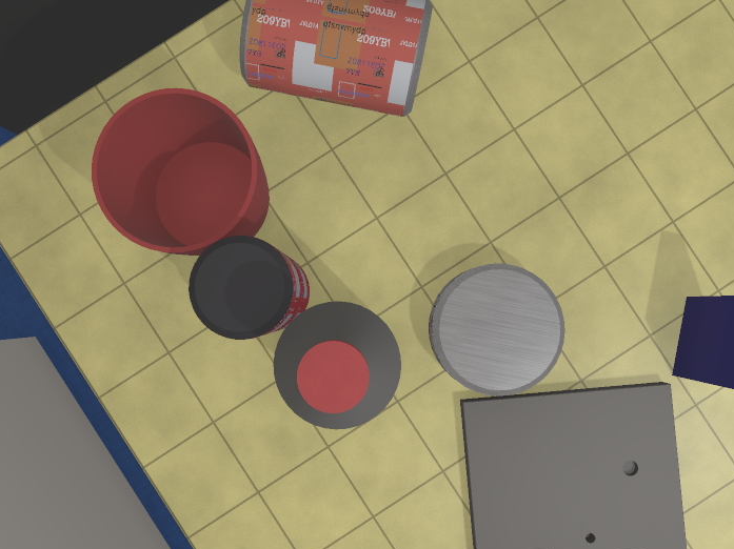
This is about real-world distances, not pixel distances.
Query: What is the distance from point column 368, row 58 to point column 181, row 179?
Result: 15.2 cm
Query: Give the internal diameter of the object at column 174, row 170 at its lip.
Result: 8.4 cm
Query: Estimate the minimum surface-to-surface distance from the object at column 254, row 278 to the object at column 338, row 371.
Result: 0.4 cm
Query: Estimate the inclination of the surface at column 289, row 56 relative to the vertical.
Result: 51°
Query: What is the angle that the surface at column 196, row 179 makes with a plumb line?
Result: 90°
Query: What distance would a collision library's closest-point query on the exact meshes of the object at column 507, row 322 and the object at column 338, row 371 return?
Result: 2.7 cm
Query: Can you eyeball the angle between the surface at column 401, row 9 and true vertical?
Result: 64°
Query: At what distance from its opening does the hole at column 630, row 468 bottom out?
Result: 0.6 cm
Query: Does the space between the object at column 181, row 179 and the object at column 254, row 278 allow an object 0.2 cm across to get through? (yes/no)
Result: Yes
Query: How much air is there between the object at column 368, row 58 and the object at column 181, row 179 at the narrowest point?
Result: 3.1 cm
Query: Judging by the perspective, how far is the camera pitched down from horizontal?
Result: 88°
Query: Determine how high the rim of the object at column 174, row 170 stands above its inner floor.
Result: 9.6 cm
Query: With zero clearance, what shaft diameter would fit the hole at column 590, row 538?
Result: 0.6 cm
